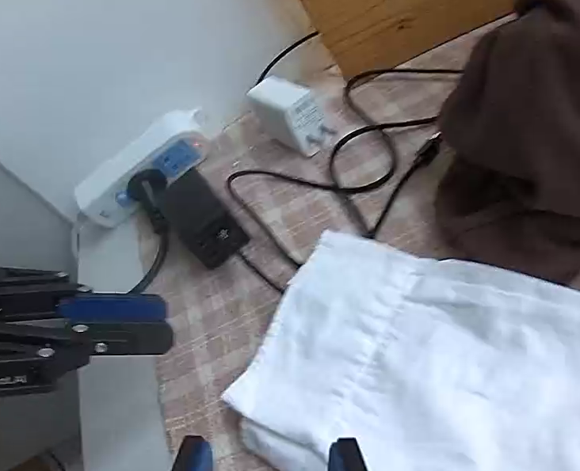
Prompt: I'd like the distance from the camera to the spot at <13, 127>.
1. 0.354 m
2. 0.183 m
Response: 1.

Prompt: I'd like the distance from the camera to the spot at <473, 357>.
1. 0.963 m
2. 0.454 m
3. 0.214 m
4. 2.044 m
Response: 3.

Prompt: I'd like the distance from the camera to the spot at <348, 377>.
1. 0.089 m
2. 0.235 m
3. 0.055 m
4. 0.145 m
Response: 2.

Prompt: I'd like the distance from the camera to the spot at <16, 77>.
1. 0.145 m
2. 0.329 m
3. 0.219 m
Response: 2.

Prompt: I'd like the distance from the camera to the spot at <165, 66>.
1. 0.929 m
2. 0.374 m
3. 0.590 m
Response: 2.

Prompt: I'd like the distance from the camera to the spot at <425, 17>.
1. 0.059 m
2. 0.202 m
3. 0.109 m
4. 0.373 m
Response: 4.

